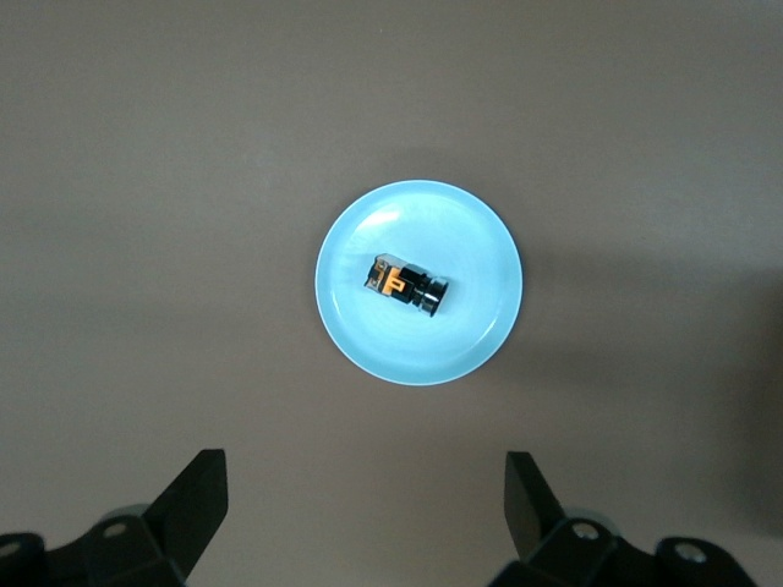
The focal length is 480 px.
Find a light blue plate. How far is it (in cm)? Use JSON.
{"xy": [431, 225], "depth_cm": 42.9}
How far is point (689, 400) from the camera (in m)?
0.439
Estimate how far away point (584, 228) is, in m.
0.425
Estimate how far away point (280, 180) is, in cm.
44.4
